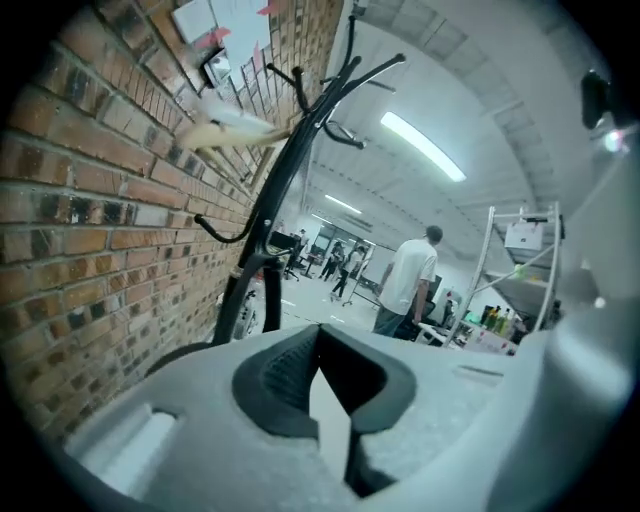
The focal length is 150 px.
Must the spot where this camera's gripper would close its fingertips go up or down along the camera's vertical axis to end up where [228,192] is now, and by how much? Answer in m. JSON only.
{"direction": "up", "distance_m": 0.347}

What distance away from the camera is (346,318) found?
2729mm

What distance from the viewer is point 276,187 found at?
28.9 cm

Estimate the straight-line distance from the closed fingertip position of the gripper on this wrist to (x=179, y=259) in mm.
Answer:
655

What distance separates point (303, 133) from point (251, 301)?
4.350 ft

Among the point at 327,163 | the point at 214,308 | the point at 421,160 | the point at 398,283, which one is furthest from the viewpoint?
the point at 327,163

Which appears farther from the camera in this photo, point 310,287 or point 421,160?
point 310,287

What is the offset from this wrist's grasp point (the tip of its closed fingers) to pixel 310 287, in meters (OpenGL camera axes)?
(-0.238, -0.788, -3.600)

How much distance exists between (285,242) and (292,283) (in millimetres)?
1487

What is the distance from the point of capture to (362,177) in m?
3.171

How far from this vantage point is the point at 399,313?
4.271 feet

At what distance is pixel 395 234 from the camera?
165.29 inches

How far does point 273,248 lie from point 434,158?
2.386m

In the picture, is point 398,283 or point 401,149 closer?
point 398,283

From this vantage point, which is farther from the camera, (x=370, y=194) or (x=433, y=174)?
(x=370, y=194)

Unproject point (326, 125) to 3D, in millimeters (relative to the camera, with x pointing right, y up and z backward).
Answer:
(16, 306, -296)

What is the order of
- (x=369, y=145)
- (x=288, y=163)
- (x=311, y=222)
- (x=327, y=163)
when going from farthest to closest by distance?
(x=311, y=222)
(x=327, y=163)
(x=369, y=145)
(x=288, y=163)

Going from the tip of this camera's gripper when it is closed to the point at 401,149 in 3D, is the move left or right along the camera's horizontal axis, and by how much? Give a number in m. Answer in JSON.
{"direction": "right", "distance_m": 1.229}

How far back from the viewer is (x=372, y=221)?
13.596ft

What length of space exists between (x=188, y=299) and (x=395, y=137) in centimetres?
277.0

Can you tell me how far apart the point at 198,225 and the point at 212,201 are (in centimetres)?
11.6

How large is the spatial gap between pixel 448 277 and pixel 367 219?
3128 millimetres

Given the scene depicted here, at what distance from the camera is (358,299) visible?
12.517 ft

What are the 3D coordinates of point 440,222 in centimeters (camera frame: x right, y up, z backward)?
(309.4, 80.7, -322.7)

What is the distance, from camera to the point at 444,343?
883 mm

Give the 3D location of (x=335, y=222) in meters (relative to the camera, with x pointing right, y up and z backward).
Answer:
(0.449, 0.895, -4.219)

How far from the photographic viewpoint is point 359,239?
4.228 metres
